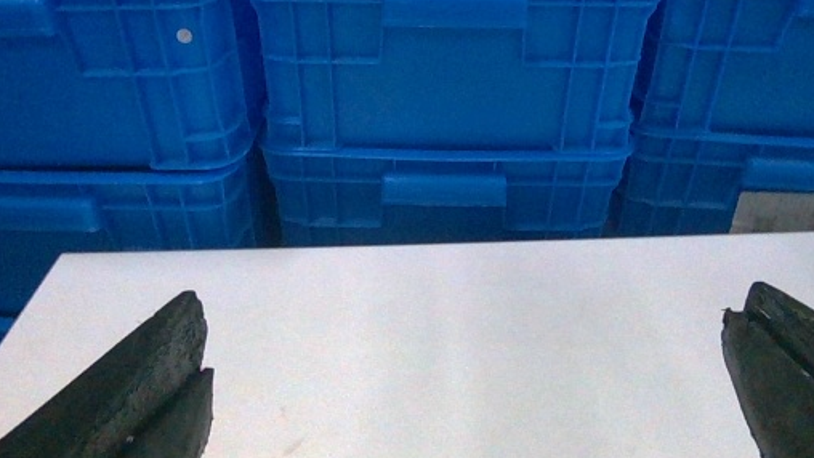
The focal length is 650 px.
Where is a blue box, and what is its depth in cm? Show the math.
Pixel: (470, 48)
Opposite edges: (258, 12), (651, 12)
Span in the image = 651 - 258 = 393 px
Actual span ≈ 28.8 cm
Distance = focal length × actual span / span in the image = 650 × 28.8 / 393 = 47.6 cm
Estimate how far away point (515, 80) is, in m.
0.503
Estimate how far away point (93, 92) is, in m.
0.465
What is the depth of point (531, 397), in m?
0.389
